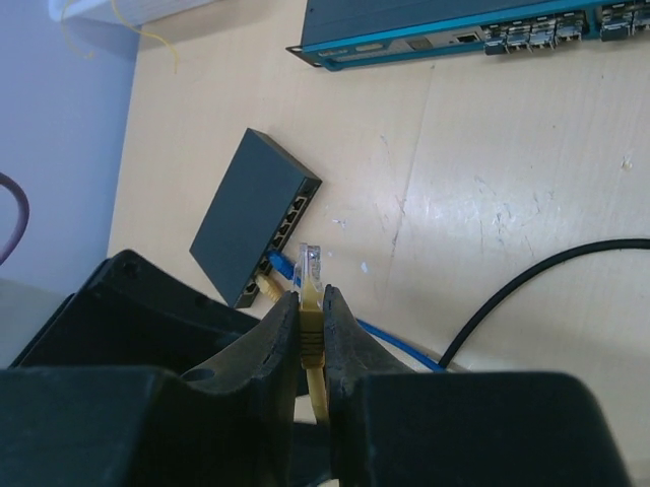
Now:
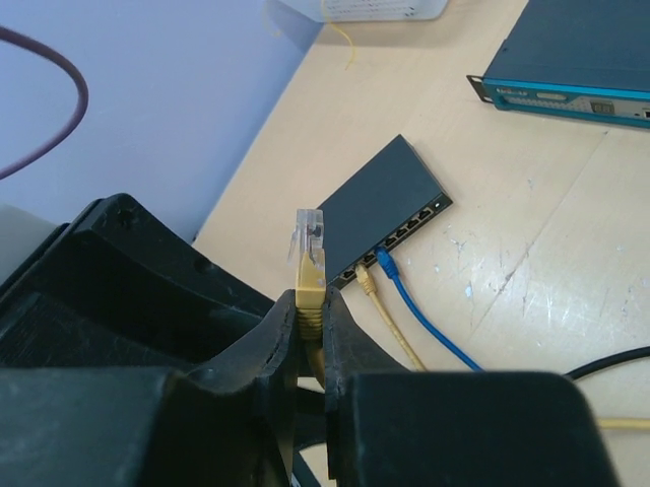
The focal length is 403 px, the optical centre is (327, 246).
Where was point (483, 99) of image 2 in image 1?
[315, 65]
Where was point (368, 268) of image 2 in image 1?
[268, 275]
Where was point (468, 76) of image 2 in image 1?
[288, 48]
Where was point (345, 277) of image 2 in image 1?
[249, 292]
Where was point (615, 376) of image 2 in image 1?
[512, 307]
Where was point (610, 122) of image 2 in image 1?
[433, 55]
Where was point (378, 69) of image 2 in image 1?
[209, 61]
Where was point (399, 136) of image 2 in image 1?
[248, 130]
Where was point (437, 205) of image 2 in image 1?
[307, 190]
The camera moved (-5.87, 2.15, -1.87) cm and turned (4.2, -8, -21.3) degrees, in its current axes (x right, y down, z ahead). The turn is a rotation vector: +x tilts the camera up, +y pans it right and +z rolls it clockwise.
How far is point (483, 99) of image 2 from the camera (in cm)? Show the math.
Same point in image 1: (315, 65)
Lens distortion: small
Corrected for the turn = (315, 65) rotated by (-4.2, 8, 21.3) degrees = (430, 114)
Shift in x = 430 - 483 = -53 px
Pixels from centre = 430 - 327 = 103 px
Depth = (focal length * move right - pixels from centre * move ahead) / shift = (403 * (-5.87) - 103 * (-1.87)) / (-53) = (-2365.61 - (-192.61)) / (-53) = -2173 / (-53) = 41.0 cm
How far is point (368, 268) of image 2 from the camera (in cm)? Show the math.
Same point in image 1: (268, 275)
Lens distortion: small
Corrected for the turn = (268, 275) rotated by (-4.2, 8, 21.3) degrees = (311, 291)
Shift in x = 311 - 368 = -57 px
Pixels from centre = 311 - 327 = -16 px
Depth = (focal length * move right - pixels from centre * move ahead) / shift = (403 * (-5.87) - (-16) * (-1.87)) / (-57) = (-2365.61 - 29.92) / (-57) = -2395.53 / (-57) = 42.0 cm
